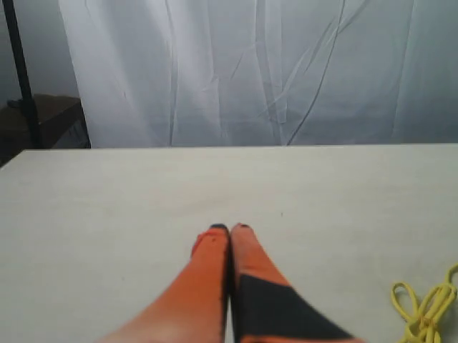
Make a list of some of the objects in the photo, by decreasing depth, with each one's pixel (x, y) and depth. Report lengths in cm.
- brown cardboard box: [57, 115]; 89.3 cm
- black metal pole: [28, 109]; 80.2 cm
- white plastic sheet: [149, 73]; 77.1 cm
- yellow rope: [421, 326]; 30.7 cm

